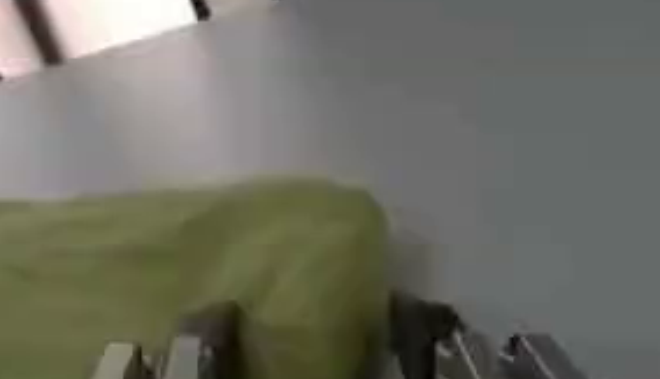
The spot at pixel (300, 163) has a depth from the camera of 316 mm.
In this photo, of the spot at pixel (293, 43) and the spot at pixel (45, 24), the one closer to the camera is the spot at pixel (293, 43).
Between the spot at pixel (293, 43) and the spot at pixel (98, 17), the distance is 1554 mm.
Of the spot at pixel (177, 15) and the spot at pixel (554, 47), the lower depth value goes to the spot at pixel (554, 47).
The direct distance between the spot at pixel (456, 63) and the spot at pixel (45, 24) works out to 1749 mm.
